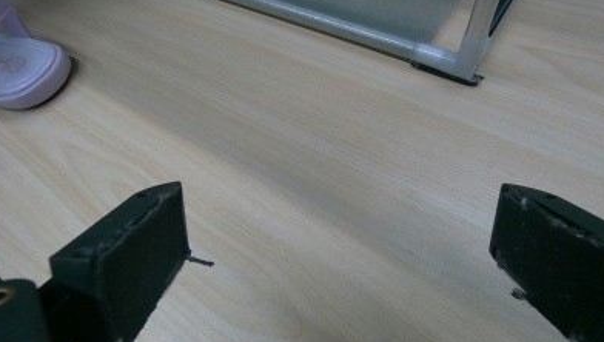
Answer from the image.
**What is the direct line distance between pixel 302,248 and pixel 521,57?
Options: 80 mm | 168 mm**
168 mm

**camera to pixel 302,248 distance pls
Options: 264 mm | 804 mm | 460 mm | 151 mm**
151 mm

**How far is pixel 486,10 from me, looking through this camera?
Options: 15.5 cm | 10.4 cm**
15.5 cm

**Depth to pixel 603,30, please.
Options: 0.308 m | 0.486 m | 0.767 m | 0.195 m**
0.195 m

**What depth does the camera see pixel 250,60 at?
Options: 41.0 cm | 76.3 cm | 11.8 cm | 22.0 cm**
22.0 cm

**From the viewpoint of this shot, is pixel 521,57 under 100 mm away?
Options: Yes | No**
No

